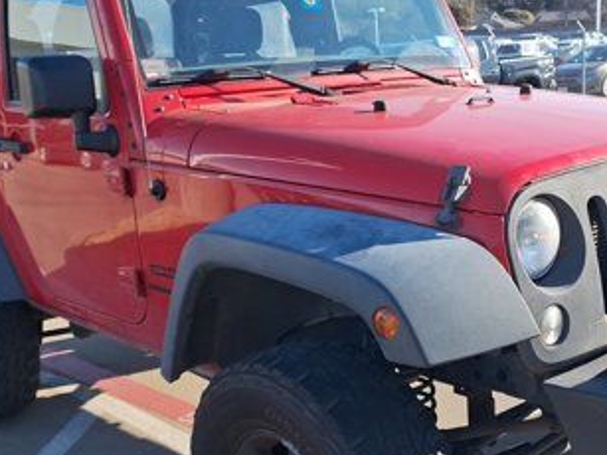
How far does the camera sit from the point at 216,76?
3.53 meters

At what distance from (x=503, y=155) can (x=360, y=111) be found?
80cm

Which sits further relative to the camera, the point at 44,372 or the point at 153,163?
the point at 44,372

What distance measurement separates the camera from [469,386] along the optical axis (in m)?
2.69

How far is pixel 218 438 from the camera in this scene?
2837mm

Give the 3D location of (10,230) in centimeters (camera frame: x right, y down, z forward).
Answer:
(-128, 2, 443)

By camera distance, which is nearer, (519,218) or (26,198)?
(519,218)

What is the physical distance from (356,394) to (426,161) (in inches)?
25.4

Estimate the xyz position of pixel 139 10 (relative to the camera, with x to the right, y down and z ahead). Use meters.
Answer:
(-0.57, -0.75, 3.51)

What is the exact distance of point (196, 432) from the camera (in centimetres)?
292

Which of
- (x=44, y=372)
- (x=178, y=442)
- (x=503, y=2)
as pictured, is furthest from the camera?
(x=503, y=2)

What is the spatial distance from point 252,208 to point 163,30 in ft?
3.22

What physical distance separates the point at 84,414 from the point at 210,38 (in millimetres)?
2298

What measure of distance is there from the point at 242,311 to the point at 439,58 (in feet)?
5.20

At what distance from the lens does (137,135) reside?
3.41m

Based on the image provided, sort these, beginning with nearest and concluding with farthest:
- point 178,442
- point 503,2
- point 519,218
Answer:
1. point 519,218
2. point 178,442
3. point 503,2

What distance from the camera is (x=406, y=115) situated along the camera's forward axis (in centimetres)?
313

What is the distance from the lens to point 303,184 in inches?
112

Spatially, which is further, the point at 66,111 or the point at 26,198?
the point at 26,198

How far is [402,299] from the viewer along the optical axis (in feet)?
7.24

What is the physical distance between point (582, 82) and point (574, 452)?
20295 millimetres

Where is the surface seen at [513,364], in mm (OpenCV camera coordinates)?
(545, 357, 2474)

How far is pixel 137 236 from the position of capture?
3.54 meters
